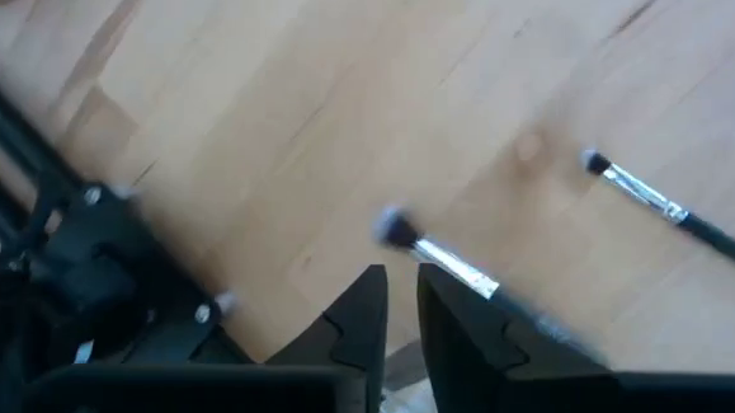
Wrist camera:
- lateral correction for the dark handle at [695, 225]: right: 15 cm
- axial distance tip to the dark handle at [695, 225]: 8 cm
